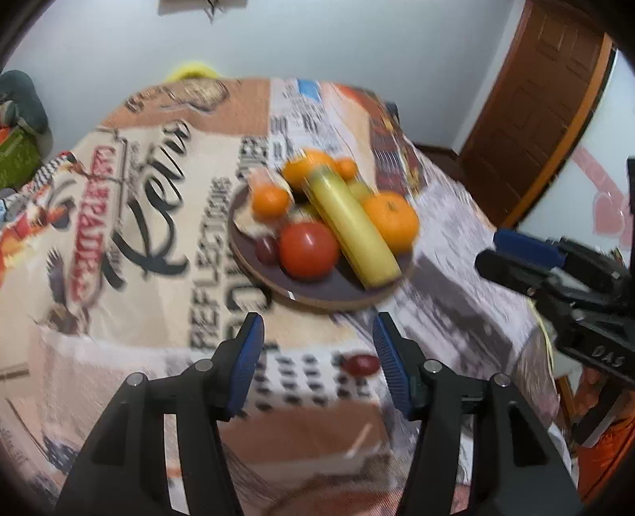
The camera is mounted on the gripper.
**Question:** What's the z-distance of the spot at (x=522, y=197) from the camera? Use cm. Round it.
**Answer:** 139 cm, roughly.

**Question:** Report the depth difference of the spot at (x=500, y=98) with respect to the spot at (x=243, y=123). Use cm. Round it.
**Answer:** 88 cm farther.

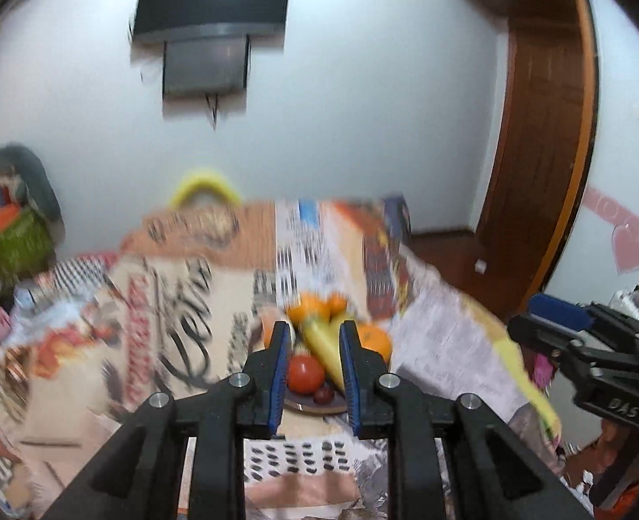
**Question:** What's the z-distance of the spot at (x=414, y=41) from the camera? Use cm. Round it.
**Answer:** 115 cm, roughly.

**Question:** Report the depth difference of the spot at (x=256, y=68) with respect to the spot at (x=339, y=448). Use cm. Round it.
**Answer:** 78 cm farther.

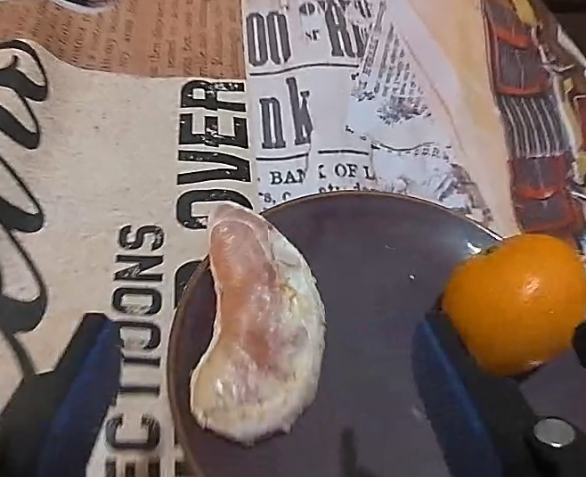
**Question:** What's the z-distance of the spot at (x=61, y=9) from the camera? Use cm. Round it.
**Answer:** 34 cm, roughly.

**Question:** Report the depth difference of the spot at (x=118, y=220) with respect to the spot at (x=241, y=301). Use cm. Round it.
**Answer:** 5 cm farther.

